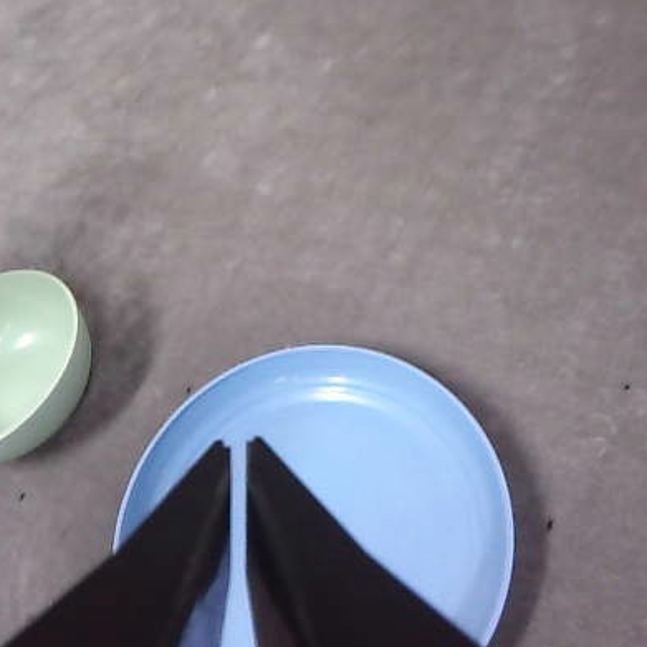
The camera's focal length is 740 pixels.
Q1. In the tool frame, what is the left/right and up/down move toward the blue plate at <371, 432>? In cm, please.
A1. 7.4 cm to the right, 14.9 cm down

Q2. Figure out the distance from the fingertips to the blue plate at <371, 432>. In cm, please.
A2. 29.5 cm

